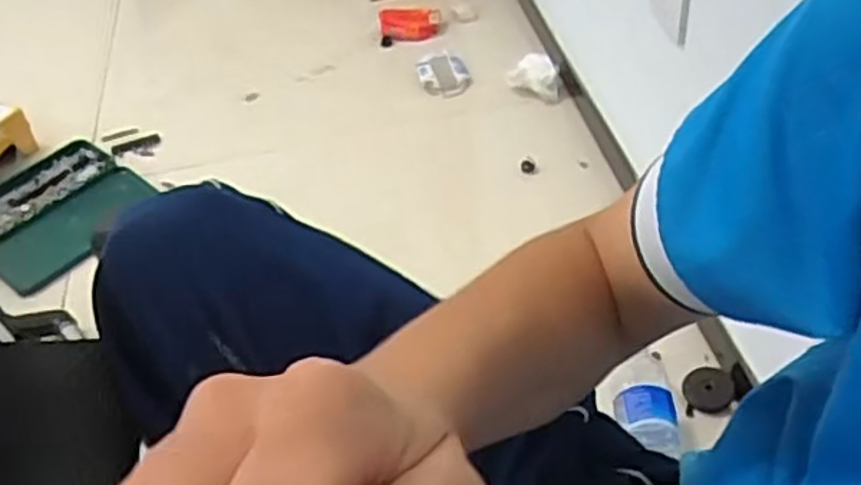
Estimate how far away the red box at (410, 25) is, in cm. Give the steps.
Opposite edges: (380, 28), (442, 22)
True size ~ 11.6 cm
Size in the image = sqrt((442 - 380)**2 + (28 - 22)**2) = 62 px
Focal length ~ 840 px
Distance from the camera = focal length * true size / size in the image = 840 * 11.6 / 62 = 157.2 cm
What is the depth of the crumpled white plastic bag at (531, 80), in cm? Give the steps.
Opposite edges: (506, 78), (560, 78)
True size ~ 8.8 cm
Size in the image = 560 - 506 = 54 px
Distance from the camera = focal length * true size / size in the image = 840 * 8.8 / 54 = 136.9 cm
